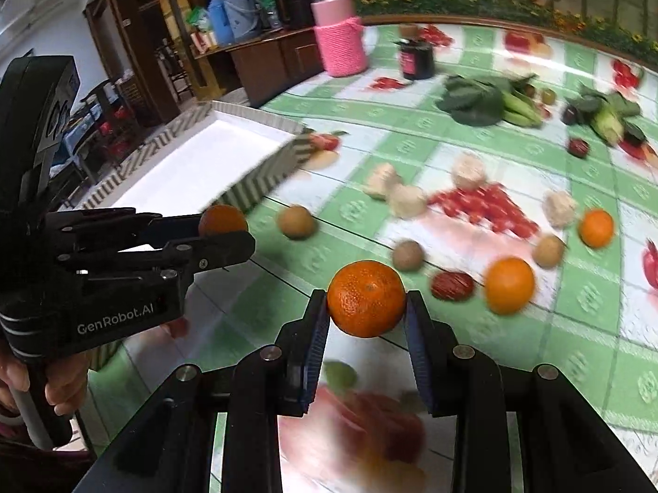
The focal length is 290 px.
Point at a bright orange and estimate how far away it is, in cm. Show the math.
Pixel: (366, 298)
Edges: (327, 299), (405, 299)
Apparent span = 405 − 327 = 78 px
Physical span ≈ 3.0 cm
Distance = focal length × physical span ÷ apparent span = 290 × 3.0 ÷ 78 = 11.2 cm
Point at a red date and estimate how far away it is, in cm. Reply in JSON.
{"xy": [452, 285], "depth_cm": 16.3}
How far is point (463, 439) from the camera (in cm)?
4.5
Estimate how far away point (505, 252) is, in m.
0.18
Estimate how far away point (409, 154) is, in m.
0.28
